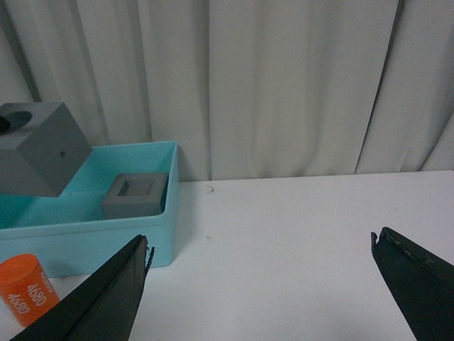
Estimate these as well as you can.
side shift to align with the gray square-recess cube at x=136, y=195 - left: 15.6 cm
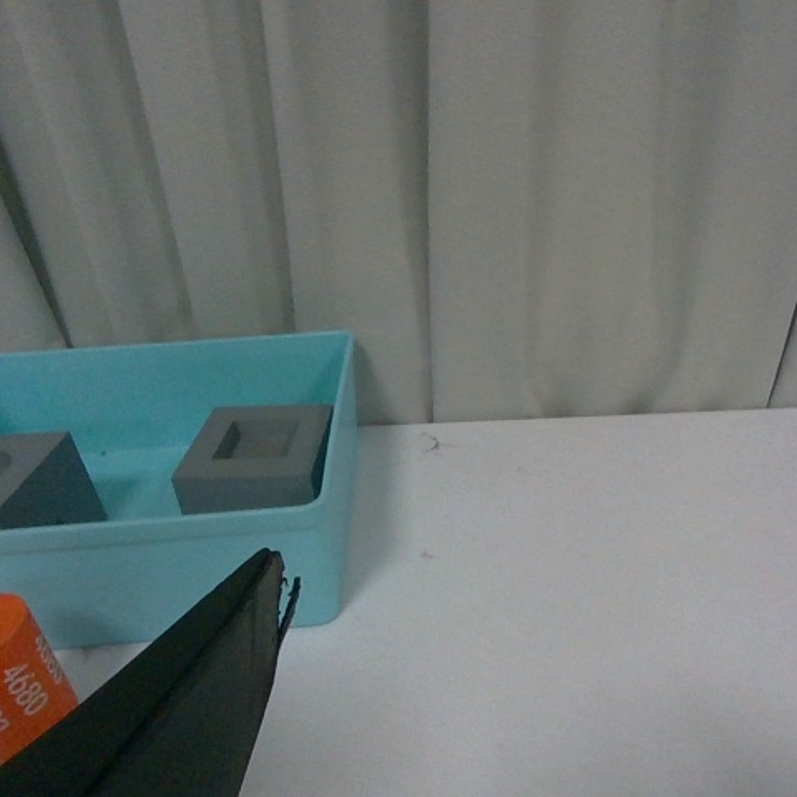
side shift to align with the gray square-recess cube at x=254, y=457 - left: 15.8 cm
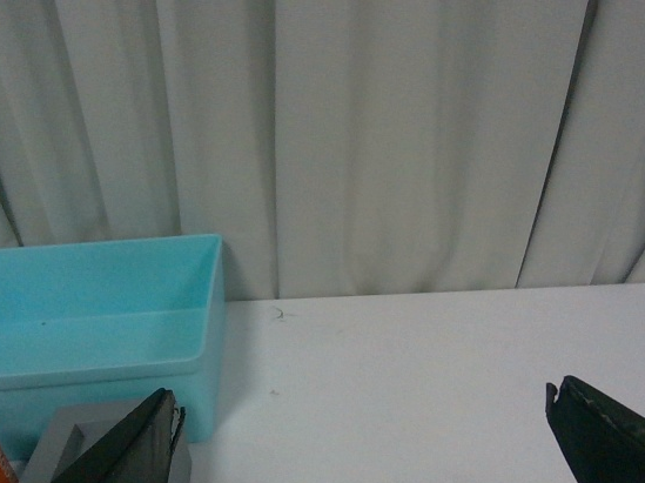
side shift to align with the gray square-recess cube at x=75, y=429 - left: 17.5 cm
